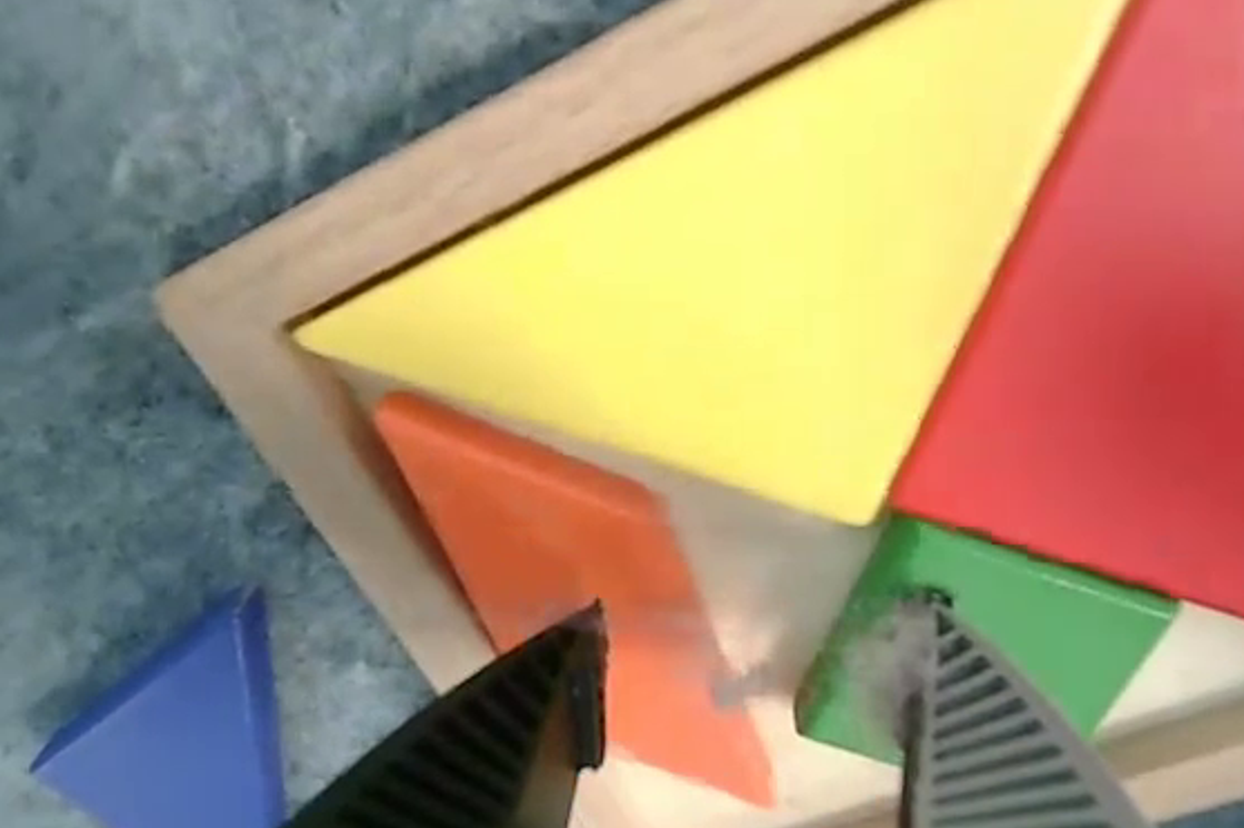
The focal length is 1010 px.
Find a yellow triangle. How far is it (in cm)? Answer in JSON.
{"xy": [740, 306], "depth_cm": 10.6}
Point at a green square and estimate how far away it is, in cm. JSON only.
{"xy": [1077, 630], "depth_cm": 12.2}
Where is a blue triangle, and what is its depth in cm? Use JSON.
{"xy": [170, 757], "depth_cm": 13.9}
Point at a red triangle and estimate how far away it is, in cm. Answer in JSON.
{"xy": [1137, 414], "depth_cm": 10.9}
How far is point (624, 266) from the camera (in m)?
0.105
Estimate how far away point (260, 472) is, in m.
0.129
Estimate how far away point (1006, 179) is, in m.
0.099
